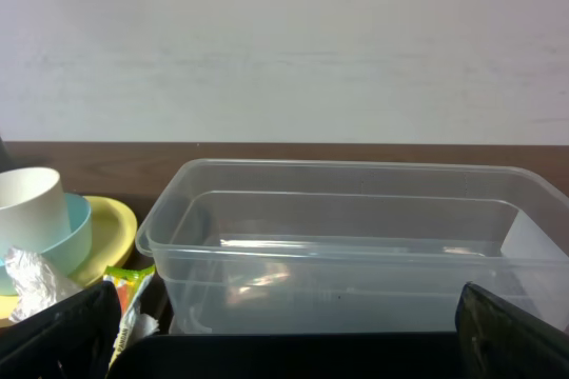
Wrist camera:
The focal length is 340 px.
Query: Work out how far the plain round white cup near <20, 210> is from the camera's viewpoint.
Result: About 28.1 centimeters.
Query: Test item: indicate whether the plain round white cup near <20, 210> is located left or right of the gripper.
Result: Left.
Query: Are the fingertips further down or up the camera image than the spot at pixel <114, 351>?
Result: Up.
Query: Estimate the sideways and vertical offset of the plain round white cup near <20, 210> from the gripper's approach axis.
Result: Left: 21.9 centimeters and down: 6.2 centimeters.
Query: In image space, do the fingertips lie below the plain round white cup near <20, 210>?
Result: Yes.
